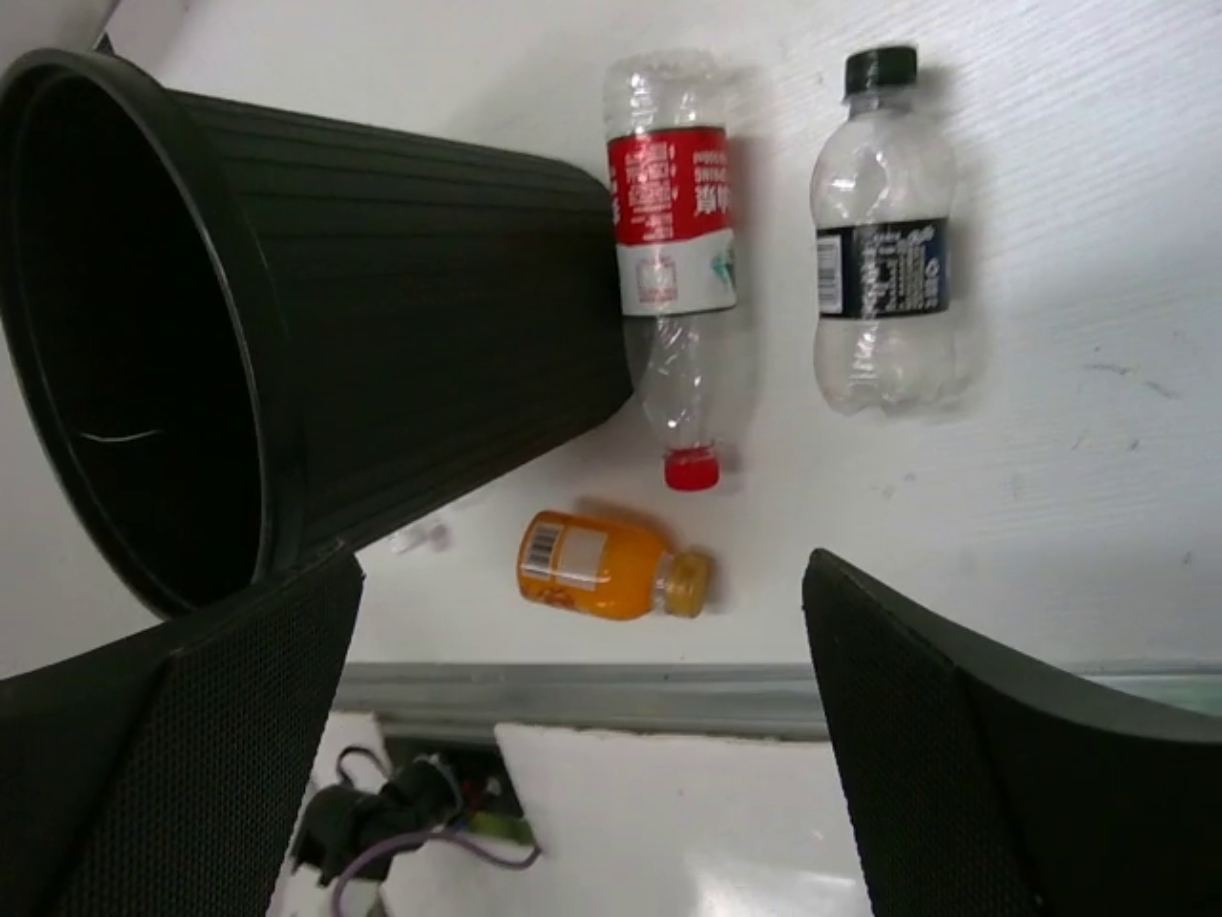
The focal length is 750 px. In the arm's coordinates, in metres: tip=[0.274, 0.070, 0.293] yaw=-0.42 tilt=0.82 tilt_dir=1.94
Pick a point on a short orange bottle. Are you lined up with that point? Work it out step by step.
Short orange bottle: at (617, 572)
Where the gripper would land if it went straight down: (932, 359)
Offset right in the image ≈ -0.161 m
Offset up in the image ≈ -0.151 m
Image right, in the arm's axes = (cos(yaw), sin(yaw)) = (cos(-0.42), sin(-0.42)) = (0.913, -0.408)
Image up, in the arm's axes = (-sin(yaw), cos(yaw)) = (0.408, 0.913)
Move = offset right × image right + offset up × image up = -0.161 × (0.913, -0.408) + (-0.151) × (0.408, 0.913) = (-0.209, -0.072) m
Target = tip + move = (0.274, 0.070) + (-0.209, -0.072) = (0.065, -0.002) m
Distance to move = √((-0.209)² + (-0.072)²) = 0.221 m
Lined up (within 0.02 m)? 0.221 ≥ 0.02, so no
